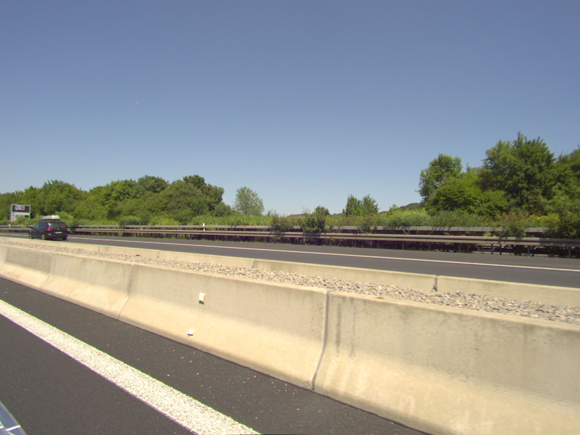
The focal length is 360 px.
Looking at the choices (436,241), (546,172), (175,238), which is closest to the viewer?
(436,241)

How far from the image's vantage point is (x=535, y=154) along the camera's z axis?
36.7m

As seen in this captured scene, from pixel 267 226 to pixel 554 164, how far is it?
30933mm

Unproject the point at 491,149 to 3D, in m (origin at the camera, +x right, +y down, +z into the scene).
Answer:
(21.83, -7.19, 40.50)

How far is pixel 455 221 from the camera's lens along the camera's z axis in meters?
17.6

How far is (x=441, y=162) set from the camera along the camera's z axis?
50.1 m

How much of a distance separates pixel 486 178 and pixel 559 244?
3000cm

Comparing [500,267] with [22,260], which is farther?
[500,267]

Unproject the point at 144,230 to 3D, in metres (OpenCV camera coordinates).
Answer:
(-14.19, 1.23, 34.50)

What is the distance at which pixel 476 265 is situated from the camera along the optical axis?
12193mm

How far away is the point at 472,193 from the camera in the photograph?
3929 cm

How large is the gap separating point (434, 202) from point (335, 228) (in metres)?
25.2

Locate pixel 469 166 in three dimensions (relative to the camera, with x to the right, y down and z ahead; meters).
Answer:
(23.22, -6.37, 48.30)

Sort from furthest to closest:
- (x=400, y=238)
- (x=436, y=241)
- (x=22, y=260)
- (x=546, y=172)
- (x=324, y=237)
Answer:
(x=546, y=172)
(x=324, y=237)
(x=400, y=238)
(x=436, y=241)
(x=22, y=260)

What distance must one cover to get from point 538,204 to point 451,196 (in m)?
7.54

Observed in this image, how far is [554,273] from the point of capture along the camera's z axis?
34.3 ft

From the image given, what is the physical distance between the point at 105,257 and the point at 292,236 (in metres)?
14.4

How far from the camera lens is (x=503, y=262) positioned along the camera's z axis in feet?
42.1

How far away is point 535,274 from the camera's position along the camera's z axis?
10.3 m

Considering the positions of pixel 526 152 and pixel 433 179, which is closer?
pixel 526 152

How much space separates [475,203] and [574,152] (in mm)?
9711

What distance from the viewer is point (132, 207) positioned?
77.7 metres

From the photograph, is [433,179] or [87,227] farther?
[433,179]
